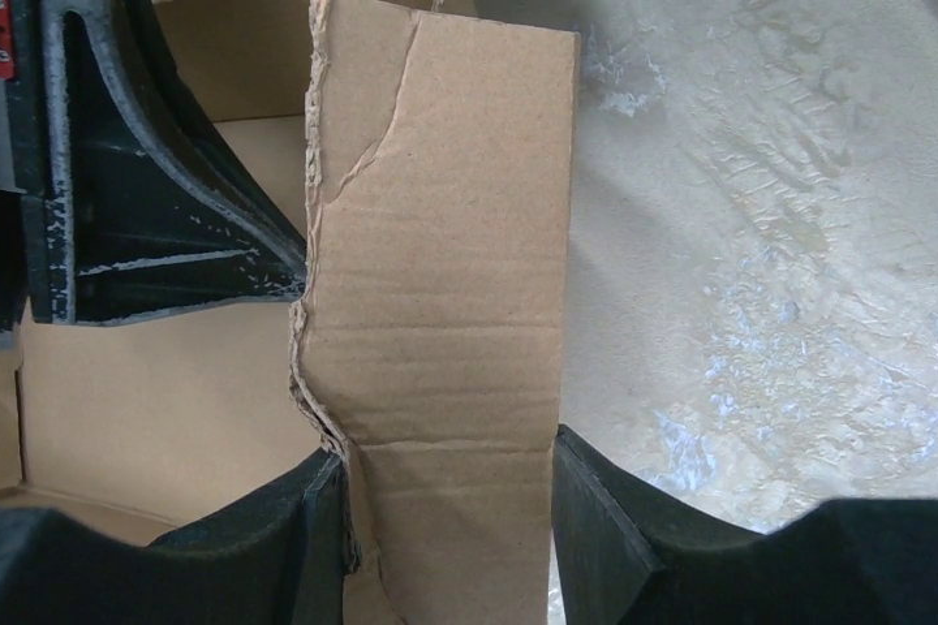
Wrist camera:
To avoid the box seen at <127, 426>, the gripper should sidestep right.
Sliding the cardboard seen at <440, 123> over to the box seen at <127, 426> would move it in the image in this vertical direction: down.
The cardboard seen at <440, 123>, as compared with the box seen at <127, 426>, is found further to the right in the image.
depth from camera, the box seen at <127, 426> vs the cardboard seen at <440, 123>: farther
